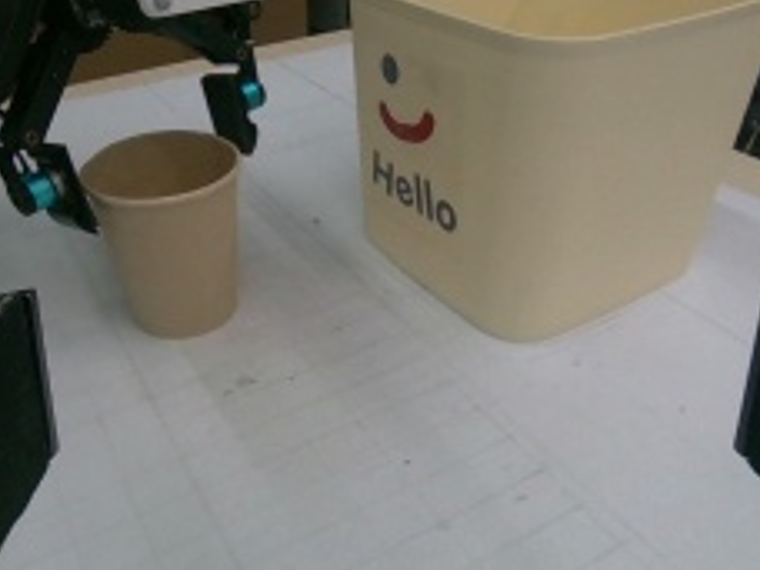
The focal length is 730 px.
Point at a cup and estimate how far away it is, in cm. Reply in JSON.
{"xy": [178, 228], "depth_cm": 31.4}
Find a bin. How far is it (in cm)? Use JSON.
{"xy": [561, 121], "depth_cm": 27.5}
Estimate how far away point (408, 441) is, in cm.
29.2
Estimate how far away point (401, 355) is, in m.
0.34
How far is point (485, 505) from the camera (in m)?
0.27
